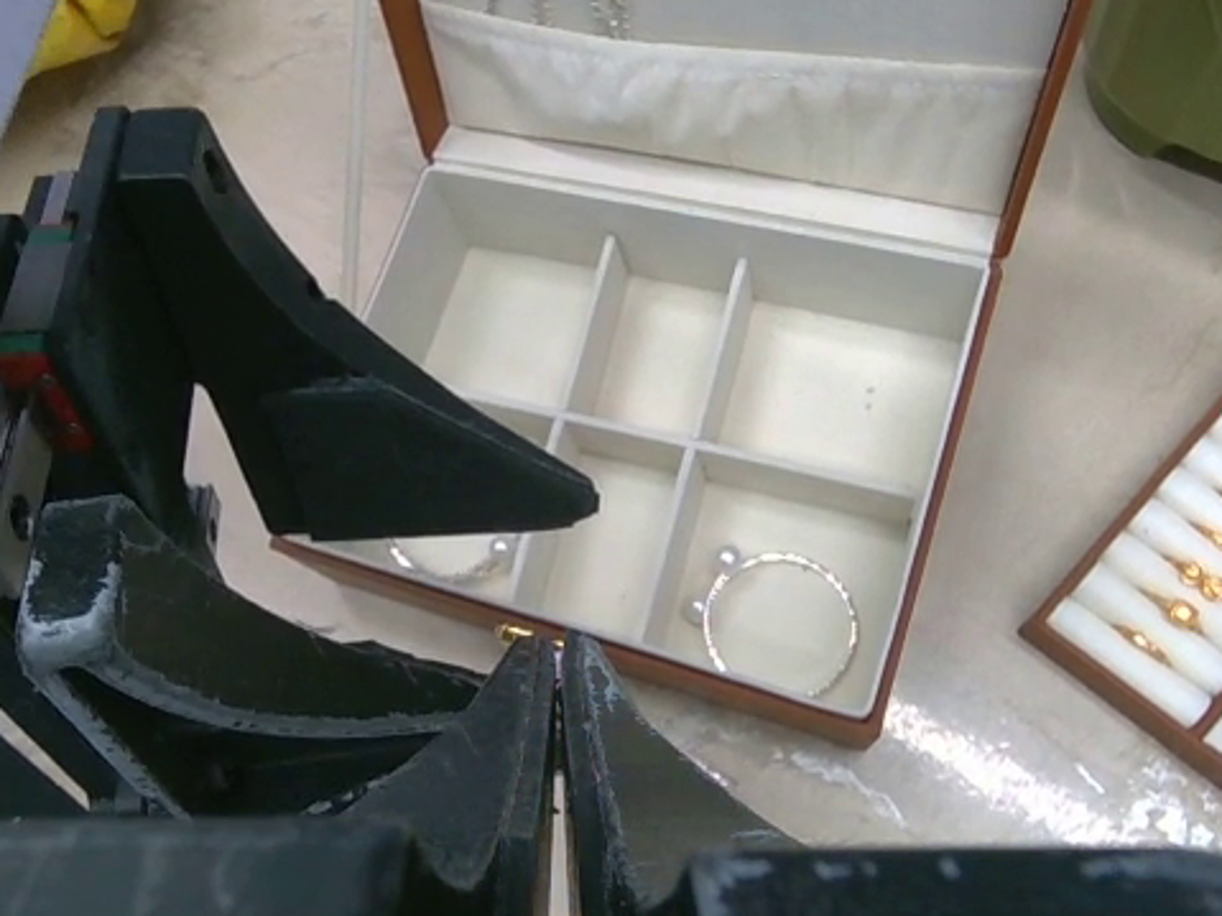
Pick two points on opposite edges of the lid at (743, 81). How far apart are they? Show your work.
True span ≈ 23.2 cm
Edges: (406, 81), (1062, 81)
Apparent span = 1062 - 406 = 656 px
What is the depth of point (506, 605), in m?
0.350
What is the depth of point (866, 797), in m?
0.365
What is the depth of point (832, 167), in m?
0.360
